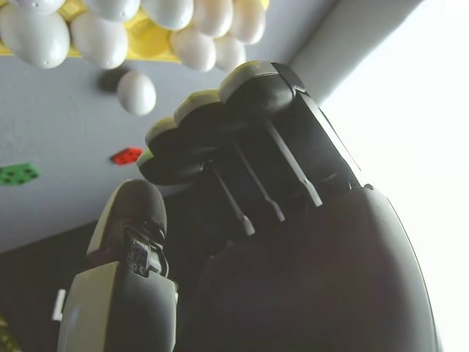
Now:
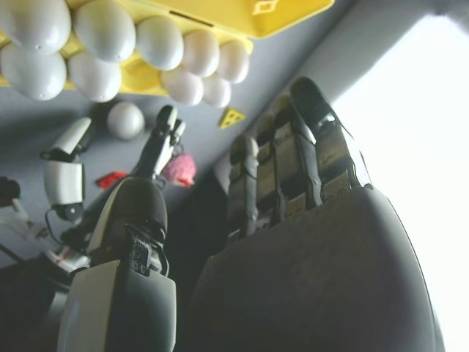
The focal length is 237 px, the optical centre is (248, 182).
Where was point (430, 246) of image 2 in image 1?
[457, 219]
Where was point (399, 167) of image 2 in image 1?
[428, 135]
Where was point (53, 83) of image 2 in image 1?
[56, 48]
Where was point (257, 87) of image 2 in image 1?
[273, 51]
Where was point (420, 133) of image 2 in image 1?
[454, 96]
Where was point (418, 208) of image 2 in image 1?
[447, 179]
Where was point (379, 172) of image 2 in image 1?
[405, 142]
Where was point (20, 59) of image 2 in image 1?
[19, 22]
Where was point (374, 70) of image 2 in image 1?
[405, 25]
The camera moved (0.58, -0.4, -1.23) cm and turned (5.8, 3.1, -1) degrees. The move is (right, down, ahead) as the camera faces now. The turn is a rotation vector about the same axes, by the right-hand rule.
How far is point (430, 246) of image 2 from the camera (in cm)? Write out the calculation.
In image 1: (457, 219)
Lens distortion: small
With the camera's turn undone = (457, 219) rotated by (-5.8, -3.1, 1) degrees = (438, 245)
Shift in x = 438 - 430 = 8 px, too small to triangulate
Depth by eye ≈ 37.6 cm
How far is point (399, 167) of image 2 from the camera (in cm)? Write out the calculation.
In image 1: (428, 135)
Lens distortion: small
With the camera's turn undone = (428, 135) rotated by (-5.8, -3.1, 1) degrees = (407, 164)
Shift in x = 407 - 399 = 8 px, too small to triangulate
Depth by eye ≈ 36.6 cm
